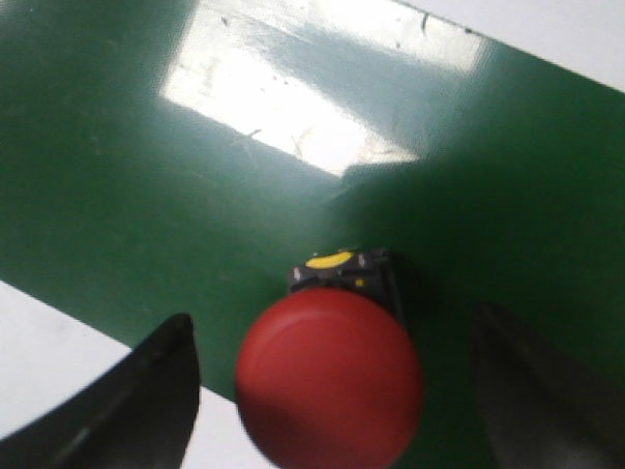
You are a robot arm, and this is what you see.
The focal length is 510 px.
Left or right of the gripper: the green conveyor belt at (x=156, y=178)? Left
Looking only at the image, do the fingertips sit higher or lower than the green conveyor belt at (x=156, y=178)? Lower
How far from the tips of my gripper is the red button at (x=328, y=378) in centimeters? Approx. 1.1 centimeters
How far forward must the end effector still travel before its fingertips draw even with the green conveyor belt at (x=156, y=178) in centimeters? Approx. 7.9 centimeters
